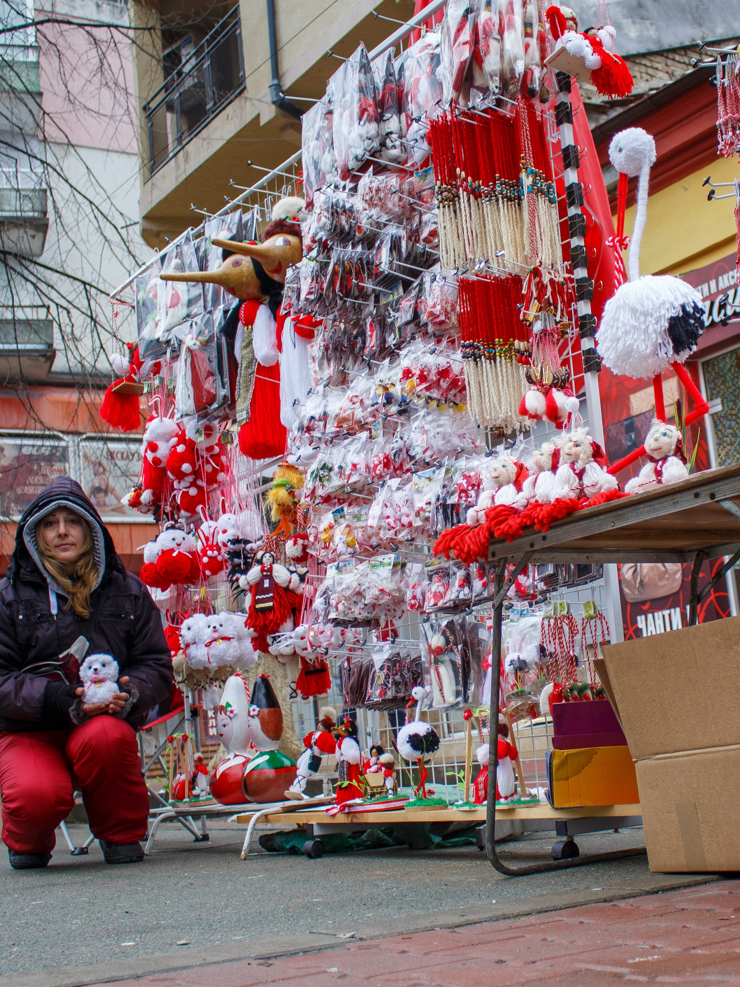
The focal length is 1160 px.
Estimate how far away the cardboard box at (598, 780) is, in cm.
342.8
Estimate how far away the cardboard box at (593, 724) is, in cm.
350.8
